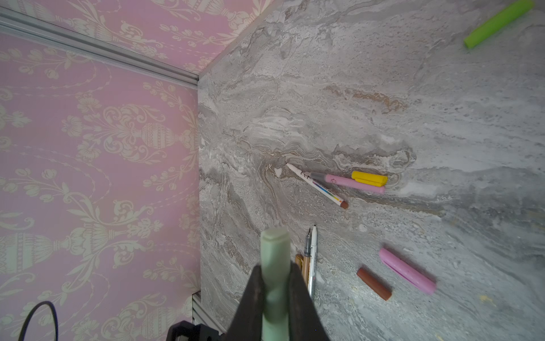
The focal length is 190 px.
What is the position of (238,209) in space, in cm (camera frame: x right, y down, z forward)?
(-8.8, 10.0, 47.8)

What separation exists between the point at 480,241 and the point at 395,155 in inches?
4.25

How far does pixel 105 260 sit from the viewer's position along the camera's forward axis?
52.7 cm

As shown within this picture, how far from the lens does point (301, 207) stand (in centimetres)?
33.8

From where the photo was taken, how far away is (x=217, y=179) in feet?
1.829

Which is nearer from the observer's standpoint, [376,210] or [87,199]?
[376,210]

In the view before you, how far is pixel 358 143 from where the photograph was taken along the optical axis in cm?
27.0

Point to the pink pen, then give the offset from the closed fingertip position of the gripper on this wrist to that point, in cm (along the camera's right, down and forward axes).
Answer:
(350,182), offset (10.8, -2.9, 17.2)

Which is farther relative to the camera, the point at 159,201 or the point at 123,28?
the point at 159,201

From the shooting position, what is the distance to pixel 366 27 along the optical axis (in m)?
0.264

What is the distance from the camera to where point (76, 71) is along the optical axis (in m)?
0.507

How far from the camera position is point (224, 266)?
525 millimetres

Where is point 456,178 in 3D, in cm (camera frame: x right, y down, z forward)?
(18.8, 1.1, 19.7)

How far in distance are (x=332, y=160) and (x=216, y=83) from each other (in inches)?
17.26

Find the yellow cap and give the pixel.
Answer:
[369, 178]

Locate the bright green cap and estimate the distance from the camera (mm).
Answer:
(498, 23), 172 mm

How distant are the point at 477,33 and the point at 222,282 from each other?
0.641 metres

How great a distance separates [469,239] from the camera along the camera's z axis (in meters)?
0.190

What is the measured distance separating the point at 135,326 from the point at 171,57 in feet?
2.537
